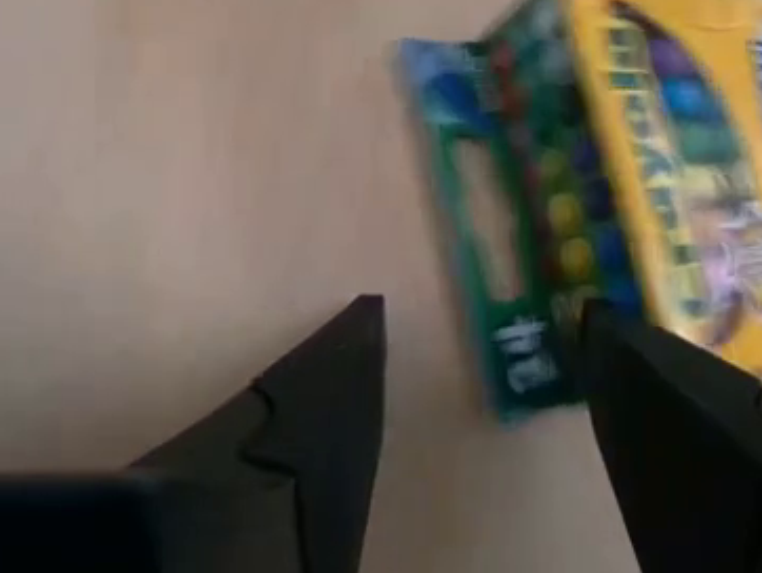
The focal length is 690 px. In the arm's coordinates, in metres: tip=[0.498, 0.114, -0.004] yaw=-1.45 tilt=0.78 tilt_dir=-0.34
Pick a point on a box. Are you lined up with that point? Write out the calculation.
Box: pixel (699, 110)
Where the gripper would land if lowered vertically: (474, 334)
Error right in the image ≈ 0.028 m
Error up in the image ≈ 0.035 m
Image right, in the arm's axes = (cos(yaw), sin(yaw)) = (cos(-1.45), sin(-1.45)) = (0.121, -0.993)
Image up, in the arm's axes = (-sin(yaw), cos(yaw)) = (0.993, 0.121)
Move = error right × image right + error up × image up = 0.028 × (0.121, -0.993) + 0.035 × (0.993, 0.121) = (0.038, -0.024) m
New position = tip + move = (0.498, 0.114) + (0.038, -0.024) = (0.536, 0.090) m
Distance to move = √(0.038² + (-0.024)²) = 0.045 m
Lined up (within 0.02 m)? 0.045 ≥ 0.02, so no
